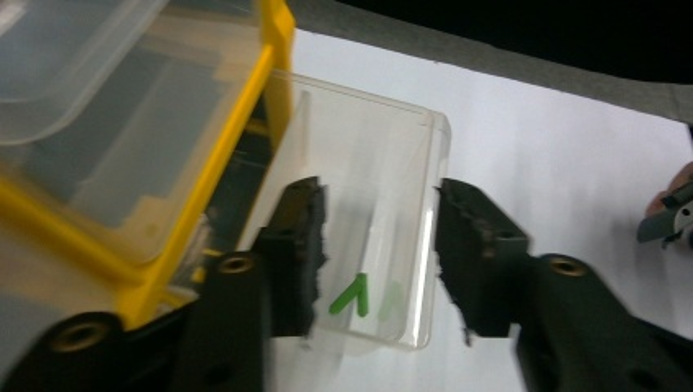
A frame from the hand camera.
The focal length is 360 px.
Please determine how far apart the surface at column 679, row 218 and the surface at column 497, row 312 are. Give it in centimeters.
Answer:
14.2 cm
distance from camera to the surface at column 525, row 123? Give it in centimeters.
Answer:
32.5 cm
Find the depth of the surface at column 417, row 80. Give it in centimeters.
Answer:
34.1 cm
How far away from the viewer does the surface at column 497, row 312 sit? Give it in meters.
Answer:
0.074 m
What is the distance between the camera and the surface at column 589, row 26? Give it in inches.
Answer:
41.8 in
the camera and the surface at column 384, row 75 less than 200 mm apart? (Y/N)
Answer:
N
